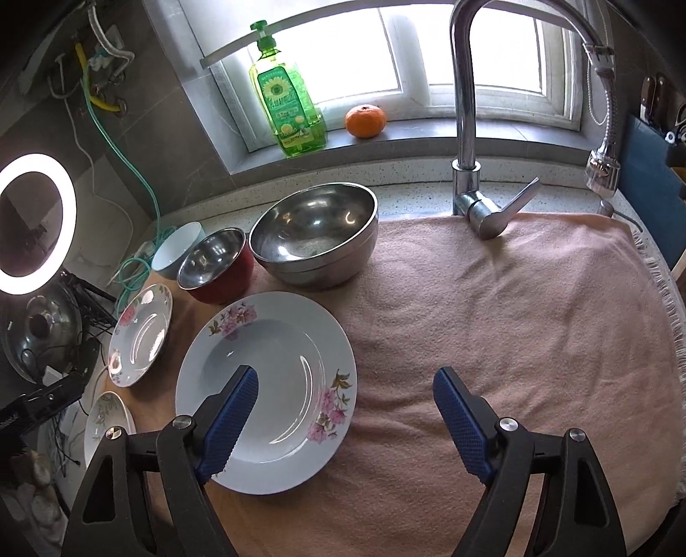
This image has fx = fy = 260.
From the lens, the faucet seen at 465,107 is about 204 millimetres away.
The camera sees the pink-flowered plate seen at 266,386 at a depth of 240 millimetres.
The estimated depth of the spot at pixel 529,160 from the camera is 346 millimetres.
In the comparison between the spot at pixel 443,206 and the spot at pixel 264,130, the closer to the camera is the spot at pixel 443,206.
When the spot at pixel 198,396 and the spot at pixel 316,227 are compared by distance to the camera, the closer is the spot at pixel 198,396.
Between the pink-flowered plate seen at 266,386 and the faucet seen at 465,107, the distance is 353 millimetres.
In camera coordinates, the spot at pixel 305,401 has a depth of 216 millimetres.
